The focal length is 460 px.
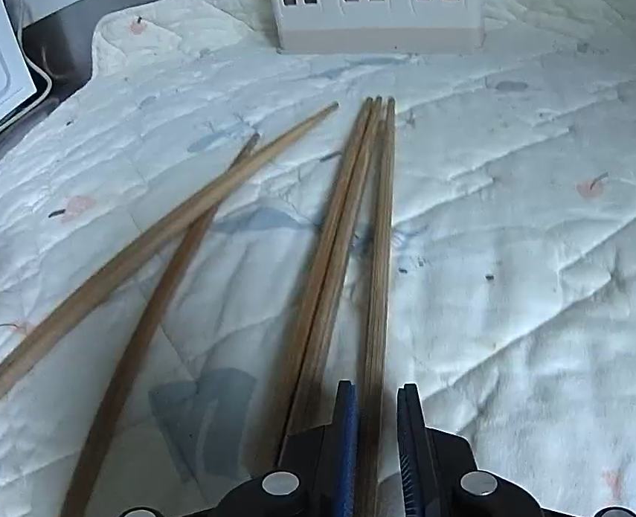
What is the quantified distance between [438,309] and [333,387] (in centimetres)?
4.5

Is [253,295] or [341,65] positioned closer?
[253,295]

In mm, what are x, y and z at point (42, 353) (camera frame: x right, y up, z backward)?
(-127, -41, -178)

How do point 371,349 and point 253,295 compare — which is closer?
point 371,349

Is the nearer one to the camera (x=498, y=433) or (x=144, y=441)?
(x=498, y=433)

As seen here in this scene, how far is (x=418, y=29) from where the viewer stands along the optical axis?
34.4cm

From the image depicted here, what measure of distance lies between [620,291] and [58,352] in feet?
0.75

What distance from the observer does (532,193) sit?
19.0cm

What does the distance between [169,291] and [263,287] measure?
0.137ft

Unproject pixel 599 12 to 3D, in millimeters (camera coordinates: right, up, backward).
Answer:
(264, 248, -337)

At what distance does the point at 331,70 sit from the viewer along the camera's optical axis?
34.7 cm

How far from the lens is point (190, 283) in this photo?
19.0 centimetres

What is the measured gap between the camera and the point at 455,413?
0.409ft

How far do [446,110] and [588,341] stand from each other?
0.18 meters

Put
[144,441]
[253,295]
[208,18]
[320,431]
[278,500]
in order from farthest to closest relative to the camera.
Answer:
1. [208,18]
2. [253,295]
3. [144,441]
4. [320,431]
5. [278,500]

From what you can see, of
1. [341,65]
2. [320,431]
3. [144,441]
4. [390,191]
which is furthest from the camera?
[341,65]

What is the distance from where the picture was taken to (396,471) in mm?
115

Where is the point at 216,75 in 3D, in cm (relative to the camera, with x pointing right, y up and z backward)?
(-9.7, 17.0, -39.6)

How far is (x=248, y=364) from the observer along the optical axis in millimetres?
154

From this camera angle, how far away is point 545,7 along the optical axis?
0.36 meters

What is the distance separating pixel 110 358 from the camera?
16.7 cm

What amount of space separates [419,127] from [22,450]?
254 mm

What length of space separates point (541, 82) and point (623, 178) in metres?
0.13
